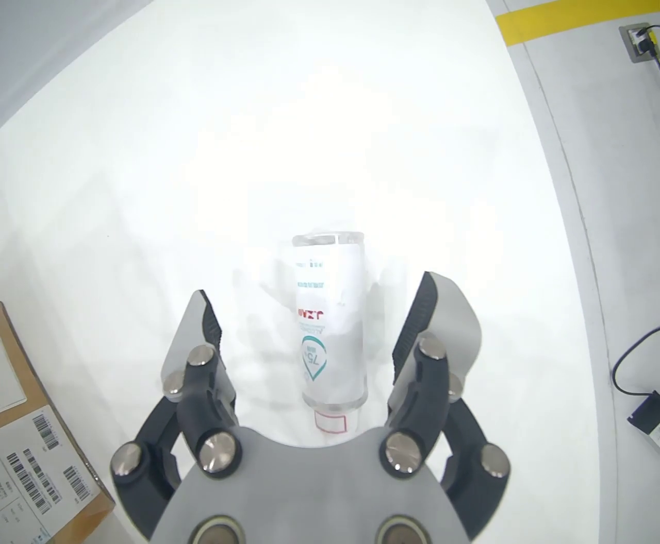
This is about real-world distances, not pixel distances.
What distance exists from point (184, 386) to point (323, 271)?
2.56 inches

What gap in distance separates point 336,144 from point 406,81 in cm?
5.4

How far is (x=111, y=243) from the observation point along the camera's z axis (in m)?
0.180

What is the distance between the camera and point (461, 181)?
0.469 feet

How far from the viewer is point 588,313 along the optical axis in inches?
5.57

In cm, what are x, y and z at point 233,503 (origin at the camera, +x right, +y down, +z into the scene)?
(-1.9, 5.0, 5.2)

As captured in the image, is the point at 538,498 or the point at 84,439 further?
the point at 84,439

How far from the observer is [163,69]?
158mm

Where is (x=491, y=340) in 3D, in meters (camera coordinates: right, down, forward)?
(0.104, 0.044, 0.151)

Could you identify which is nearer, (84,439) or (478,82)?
(478,82)

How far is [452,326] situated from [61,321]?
284 millimetres

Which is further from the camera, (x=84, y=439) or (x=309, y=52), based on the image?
(x=84, y=439)

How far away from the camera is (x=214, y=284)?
0.173 m

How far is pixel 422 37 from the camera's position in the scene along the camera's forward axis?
0.136 metres

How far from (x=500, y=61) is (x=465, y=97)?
3.0 centimetres

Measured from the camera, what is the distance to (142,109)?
0.164m

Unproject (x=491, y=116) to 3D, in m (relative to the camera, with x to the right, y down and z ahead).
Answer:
(0.098, -0.089, 0.137)

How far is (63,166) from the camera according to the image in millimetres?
179

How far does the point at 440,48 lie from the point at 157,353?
0.910 feet

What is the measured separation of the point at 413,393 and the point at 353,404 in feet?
0.217

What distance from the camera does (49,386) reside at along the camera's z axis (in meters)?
0.207
